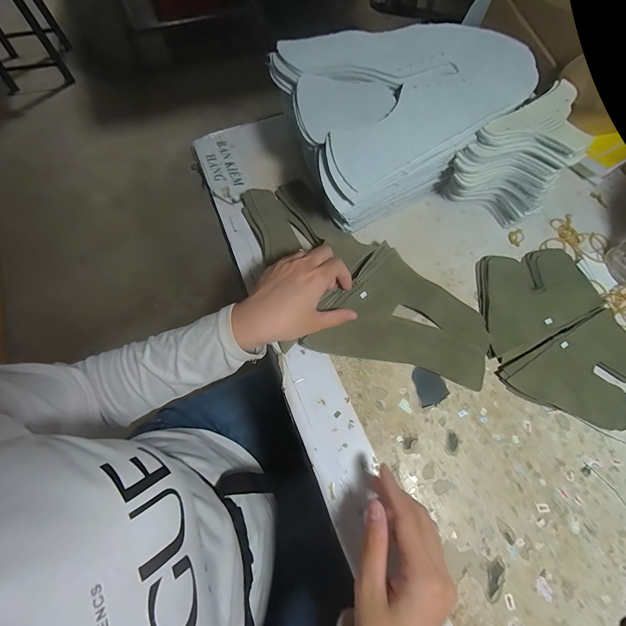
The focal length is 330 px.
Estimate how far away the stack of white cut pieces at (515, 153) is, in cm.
38.4
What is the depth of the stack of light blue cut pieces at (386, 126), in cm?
40.0
